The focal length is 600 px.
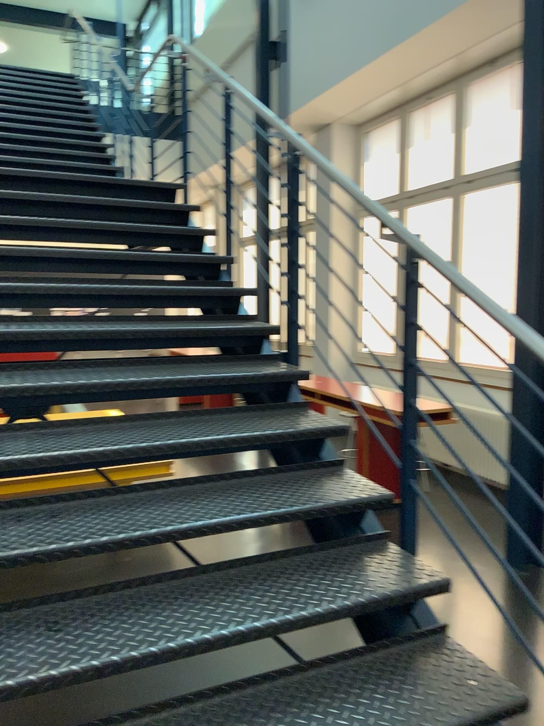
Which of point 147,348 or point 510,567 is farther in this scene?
point 510,567

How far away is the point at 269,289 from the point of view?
9.82 ft

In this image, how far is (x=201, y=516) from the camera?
1759 millimetres

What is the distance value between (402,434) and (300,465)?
1.39 ft

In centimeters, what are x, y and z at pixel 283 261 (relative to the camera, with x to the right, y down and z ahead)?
(6, -46, 294)

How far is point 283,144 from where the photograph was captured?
2.96 metres

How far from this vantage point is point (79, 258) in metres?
3.15

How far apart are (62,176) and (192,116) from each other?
0.96m

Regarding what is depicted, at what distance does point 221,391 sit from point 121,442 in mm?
478

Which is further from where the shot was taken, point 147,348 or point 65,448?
point 147,348

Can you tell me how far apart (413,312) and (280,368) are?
2.23ft

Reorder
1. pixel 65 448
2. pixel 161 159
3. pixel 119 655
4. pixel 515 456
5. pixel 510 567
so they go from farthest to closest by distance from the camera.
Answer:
1. pixel 161 159
2. pixel 515 456
3. pixel 510 567
4. pixel 65 448
5. pixel 119 655

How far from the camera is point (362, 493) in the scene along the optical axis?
6.70 feet

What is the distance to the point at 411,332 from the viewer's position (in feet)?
6.46

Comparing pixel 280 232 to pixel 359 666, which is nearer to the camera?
pixel 359 666

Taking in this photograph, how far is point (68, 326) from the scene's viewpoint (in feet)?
8.23

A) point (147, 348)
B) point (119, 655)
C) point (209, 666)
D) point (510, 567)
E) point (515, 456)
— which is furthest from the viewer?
point (515, 456)

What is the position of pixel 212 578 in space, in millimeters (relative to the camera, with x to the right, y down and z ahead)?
(-170, 652, 1763)

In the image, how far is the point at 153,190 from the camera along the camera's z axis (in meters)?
4.09

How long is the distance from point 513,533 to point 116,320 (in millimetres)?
2824

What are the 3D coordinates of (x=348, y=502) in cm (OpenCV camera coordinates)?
(25, 48, 197)

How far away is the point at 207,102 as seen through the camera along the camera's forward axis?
157 inches

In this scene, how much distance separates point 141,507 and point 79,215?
7.66 ft
